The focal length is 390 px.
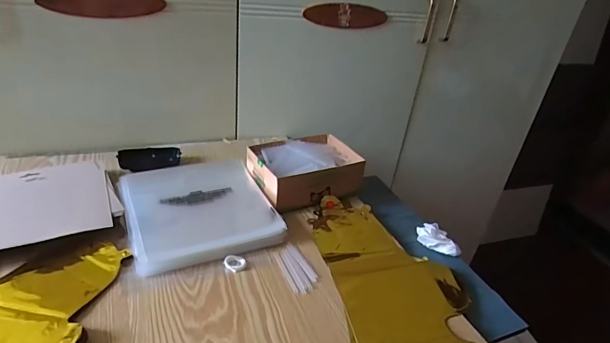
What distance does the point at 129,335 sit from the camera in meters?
0.443

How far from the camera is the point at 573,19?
46.05 inches

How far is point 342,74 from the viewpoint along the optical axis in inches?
36.60

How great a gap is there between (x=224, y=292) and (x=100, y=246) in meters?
0.198

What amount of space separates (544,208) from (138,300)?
7.309 feet

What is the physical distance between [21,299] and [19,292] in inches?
0.66

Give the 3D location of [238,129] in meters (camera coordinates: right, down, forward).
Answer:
(-0.155, -0.098, 0.906)

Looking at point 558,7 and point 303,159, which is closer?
point 303,159

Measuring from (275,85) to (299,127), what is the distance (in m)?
0.125

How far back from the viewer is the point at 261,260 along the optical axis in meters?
0.571

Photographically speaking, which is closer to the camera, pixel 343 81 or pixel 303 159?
pixel 303 159

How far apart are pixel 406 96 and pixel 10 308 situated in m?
0.898

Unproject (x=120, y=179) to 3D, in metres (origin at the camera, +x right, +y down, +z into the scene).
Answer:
(-0.323, 0.014, 0.678)

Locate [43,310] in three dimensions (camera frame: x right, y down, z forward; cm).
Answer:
(-30.2, 16.1, 44.8)

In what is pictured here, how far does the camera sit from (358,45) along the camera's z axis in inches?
35.44

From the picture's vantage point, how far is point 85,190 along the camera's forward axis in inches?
25.17

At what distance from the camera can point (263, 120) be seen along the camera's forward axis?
3.010 ft

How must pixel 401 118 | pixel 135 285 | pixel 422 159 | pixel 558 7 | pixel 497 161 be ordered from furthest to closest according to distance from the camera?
pixel 422 159
pixel 497 161
pixel 558 7
pixel 401 118
pixel 135 285

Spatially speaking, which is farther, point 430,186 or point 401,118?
point 430,186

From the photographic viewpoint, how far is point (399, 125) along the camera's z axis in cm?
104.7

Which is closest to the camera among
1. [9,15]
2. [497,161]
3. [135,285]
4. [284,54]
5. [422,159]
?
[135,285]

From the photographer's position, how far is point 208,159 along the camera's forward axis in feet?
2.668

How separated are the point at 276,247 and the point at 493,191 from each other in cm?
116.4
